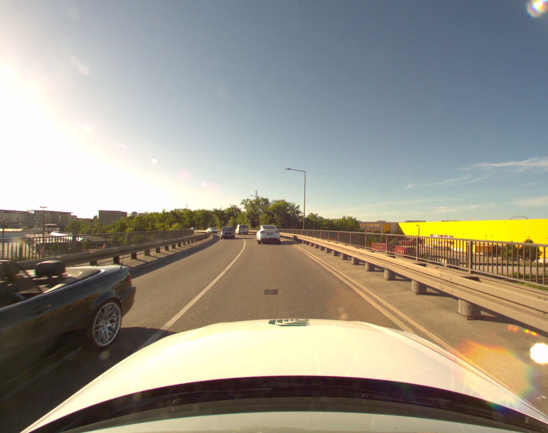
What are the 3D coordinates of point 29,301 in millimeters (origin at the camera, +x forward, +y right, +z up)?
(2328, -2188, -752)

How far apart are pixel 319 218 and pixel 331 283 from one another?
242 ft

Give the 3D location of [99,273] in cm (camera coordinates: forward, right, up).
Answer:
(362, -245, -79)

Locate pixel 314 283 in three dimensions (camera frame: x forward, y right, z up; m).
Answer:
(6.44, 1.05, -1.73)

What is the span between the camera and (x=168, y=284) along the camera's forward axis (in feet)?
22.1

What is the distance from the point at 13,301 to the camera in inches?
83.3

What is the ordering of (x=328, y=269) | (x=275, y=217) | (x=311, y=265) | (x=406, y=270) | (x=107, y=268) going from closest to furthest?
1. (x=107, y=268)
2. (x=406, y=270)
3. (x=328, y=269)
4. (x=311, y=265)
5. (x=275, y=217)

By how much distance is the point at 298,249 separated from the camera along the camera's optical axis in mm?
15671

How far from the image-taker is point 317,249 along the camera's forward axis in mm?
14388

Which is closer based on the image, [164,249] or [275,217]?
[164,249]

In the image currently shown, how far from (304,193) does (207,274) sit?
25.3 meters

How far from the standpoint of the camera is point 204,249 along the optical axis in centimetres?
1768

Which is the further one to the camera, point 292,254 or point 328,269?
point 292,254

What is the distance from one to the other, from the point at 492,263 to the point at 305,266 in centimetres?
544

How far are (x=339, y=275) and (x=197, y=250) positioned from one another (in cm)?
1149

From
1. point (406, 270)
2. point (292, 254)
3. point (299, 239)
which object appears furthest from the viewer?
point (299, 239)

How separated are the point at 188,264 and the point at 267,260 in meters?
3.30

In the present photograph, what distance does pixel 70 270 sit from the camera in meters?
3.35

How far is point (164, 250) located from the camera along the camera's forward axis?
1548cm

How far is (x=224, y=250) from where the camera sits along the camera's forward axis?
15799mm

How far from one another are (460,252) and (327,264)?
168 inches

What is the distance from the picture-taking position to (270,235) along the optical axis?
20307mm

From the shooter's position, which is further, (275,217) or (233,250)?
(275,217)
